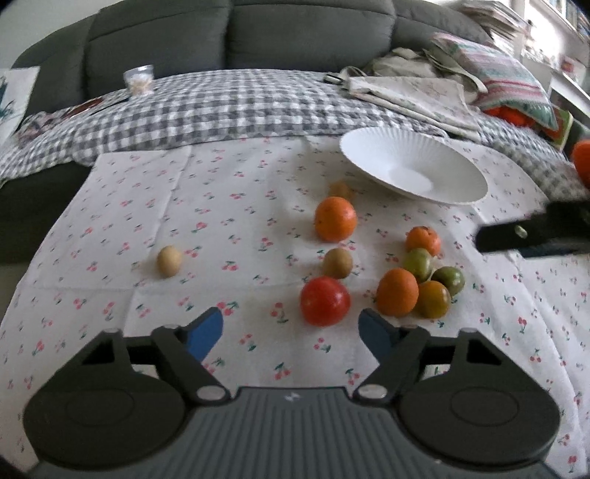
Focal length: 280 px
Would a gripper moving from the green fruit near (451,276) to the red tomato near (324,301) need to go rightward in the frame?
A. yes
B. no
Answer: B. no
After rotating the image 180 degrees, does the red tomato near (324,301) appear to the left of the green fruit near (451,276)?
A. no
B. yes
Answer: A. no
